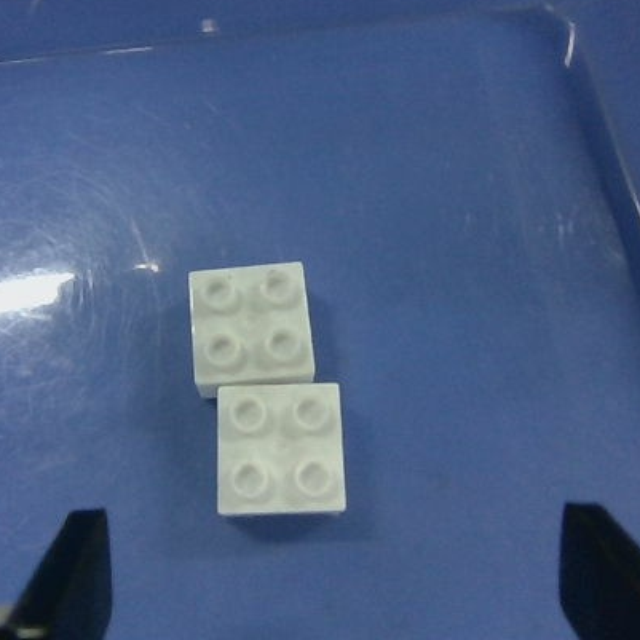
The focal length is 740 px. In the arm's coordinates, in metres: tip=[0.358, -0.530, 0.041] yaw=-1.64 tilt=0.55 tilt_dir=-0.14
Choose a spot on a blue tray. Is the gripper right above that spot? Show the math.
Blue tray: at (470, 109)
Going straight down, the gripper lands at: (315, 539)
Offset right in the picture: about 0.057 m
Offset up in the picture: about 0.133 m
Picture right, in the arm's axes = (cos(yaw), sin(yaw)) = (cos(-1.64), sin(-1.64)) = (-0.069, -0.998)
Picture up, in the arm's axes = (-sin(yaw), cos(yaw)) = (0.998, -0.069)
Move = offset right * picture right + offset up * picture up = 0.057 * (-0.069, -0.998) + 0.133 * (0.998, -0.069) = (0.129, -0.066) m
Target = tip + move = (0.358, -0.530) + (0.129, -0.066) = (0.487, -0.596) m
Length of the move = sqrt(0.129^2 + (-0.066)^2) = 0.145 m
Lined up (within 0.02 m)? 0.145 >= 0.02, so no
